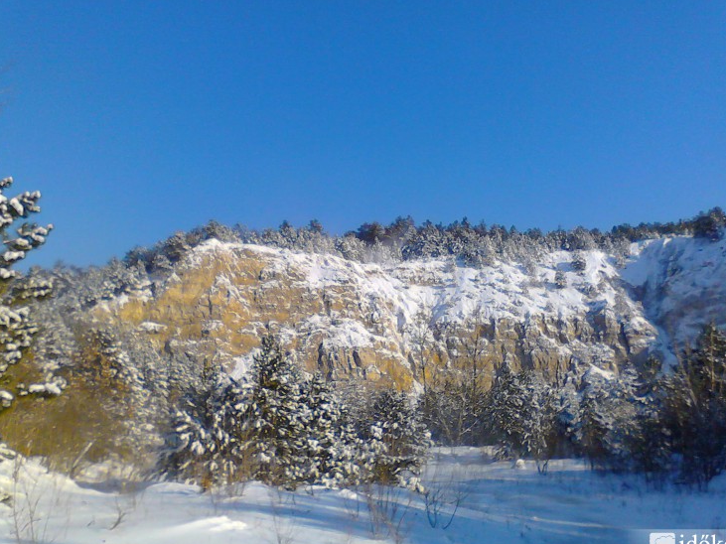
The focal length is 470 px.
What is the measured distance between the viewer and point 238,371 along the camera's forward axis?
5277 centimetres

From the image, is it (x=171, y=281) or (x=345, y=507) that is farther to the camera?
(x=171, y=281)

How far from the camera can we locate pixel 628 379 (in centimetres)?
3027

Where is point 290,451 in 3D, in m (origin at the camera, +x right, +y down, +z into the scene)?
(-2.05, 5.10, 13.59)

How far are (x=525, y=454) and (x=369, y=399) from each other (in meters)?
13.5

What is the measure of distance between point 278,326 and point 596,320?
49.7m

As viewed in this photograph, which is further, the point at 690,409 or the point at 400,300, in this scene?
the point at 400,300

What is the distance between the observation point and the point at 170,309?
56191mm

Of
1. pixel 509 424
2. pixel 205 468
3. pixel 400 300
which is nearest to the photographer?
pixel 205 468

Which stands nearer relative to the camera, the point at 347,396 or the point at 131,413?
the point at 131,413

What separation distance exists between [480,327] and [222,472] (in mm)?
64596

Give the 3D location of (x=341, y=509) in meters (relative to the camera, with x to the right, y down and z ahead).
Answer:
(-0.31, 3.47, 6.96)

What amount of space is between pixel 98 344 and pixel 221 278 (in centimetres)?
5223

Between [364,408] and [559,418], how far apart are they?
12509 millimetres

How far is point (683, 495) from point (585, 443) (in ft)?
47.8

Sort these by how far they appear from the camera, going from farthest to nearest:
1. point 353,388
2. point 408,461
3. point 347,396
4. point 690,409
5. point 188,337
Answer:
point 188,337 > point 353,388 > point 347,396 > point 408,461 > point 690,409

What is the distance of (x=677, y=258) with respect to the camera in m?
78.5

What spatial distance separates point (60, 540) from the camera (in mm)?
4784

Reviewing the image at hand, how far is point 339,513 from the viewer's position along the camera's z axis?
6666mm

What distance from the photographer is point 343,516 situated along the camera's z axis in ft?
21.3

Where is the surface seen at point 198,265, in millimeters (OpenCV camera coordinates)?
(-22171, -861, 64326)

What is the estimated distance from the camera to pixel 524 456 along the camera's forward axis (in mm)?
27993

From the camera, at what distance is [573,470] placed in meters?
18.7
